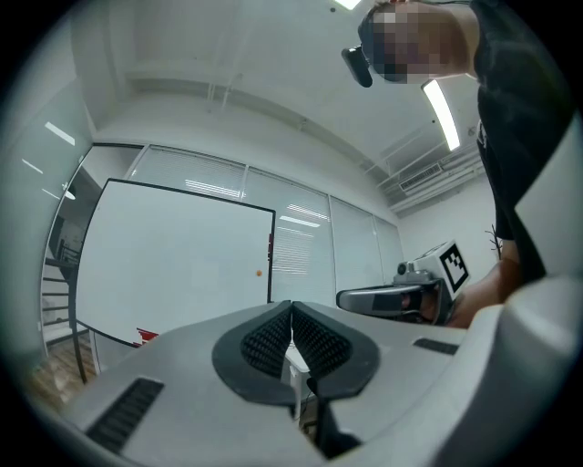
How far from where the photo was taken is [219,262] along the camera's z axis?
2.221ft

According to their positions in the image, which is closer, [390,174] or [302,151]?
[302,151]

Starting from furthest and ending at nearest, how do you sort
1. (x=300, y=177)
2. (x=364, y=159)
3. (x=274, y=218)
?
(x=364, y=159) → (x=300, y=177) → (x=274, y=218)

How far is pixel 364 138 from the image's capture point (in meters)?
1.904

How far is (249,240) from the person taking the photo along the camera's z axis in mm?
785

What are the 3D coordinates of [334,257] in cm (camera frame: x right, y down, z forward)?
(49.9, 28.3, 156.7)

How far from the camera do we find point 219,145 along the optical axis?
1.229m

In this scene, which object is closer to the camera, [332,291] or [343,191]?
[332,291]

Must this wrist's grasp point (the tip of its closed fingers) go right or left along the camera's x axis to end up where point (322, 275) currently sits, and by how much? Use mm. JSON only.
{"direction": "right", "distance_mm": 307}

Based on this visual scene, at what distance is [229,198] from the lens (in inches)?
46.32

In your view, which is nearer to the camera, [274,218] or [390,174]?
[274,218]

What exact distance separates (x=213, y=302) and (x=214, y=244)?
30.2 centimetres

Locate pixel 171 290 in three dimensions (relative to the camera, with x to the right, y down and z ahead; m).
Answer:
(-0.597, 0.282, 0.523)

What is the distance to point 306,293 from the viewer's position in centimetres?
126.6

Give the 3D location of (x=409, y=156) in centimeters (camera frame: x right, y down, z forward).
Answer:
(234.0, -154.7, 203.8)

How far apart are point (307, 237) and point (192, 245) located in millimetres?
1075

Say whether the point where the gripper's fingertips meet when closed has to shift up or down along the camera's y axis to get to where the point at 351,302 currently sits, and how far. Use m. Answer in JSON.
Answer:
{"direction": "down", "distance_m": 0.028}

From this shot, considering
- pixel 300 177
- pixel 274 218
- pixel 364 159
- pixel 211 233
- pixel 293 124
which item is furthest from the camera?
pixel 364 159

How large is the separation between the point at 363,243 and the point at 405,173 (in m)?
2.095

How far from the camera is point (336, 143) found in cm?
218.7

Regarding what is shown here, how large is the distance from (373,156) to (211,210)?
2.872m

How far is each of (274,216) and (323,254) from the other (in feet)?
2.721

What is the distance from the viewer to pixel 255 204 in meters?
1.284

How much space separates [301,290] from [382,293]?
1210 mm

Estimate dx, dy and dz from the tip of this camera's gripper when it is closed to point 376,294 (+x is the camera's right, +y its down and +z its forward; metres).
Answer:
(0.089, 0.016, 0.026)

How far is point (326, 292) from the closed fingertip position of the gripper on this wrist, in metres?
1.437

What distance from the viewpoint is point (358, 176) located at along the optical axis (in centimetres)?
248.1
